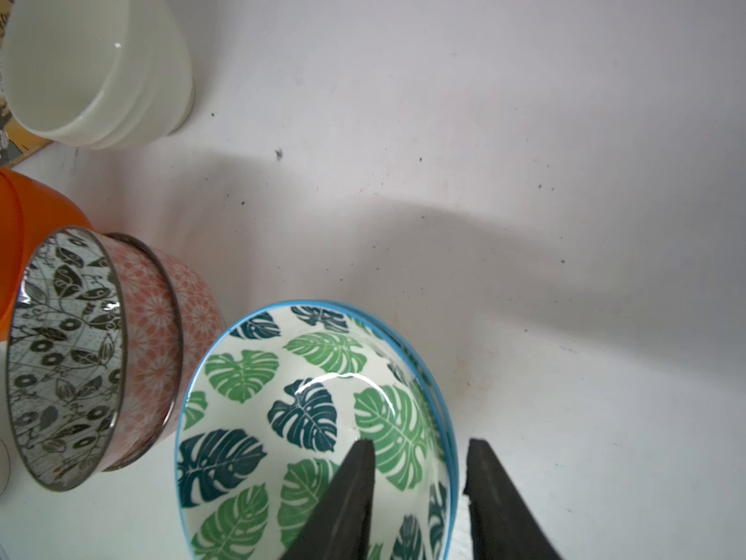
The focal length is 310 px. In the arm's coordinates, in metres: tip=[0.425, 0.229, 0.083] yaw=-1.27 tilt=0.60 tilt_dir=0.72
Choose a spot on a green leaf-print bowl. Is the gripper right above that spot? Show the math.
Green leaf-print bowl: pixel (310, 378)
Spot straight below the gripper: (427, 438)
Gap right in the picture ≈ -0.073 m
Gap up in the picture ≈ 0.007 m
Picture right, in the arm's axes = (cos(yaw), sin(yaw)) = (cos(-1.27), sin(-1.27)) = (0.296, -0.955)
Picture up, in the arm's axes = (-sin(yaw), cos(yaw)) = (0.955, 0.296)
Move = gap right * picture right + gap up * picture up = -0.073 * (0.296, -0.955) + 0.007 * (0.955, 0.296) = (-0.015, 0.072) m
Target = tip + move = (0.425, 0.229) + (-0.015, 0.072) = (0.410, 0.301) m
Length of the move = sqrt((-0.015)^2 + 0.072^2) = 0.074 m
Lined up (within 0.02 m)? 0.074 >= 0.02, so no
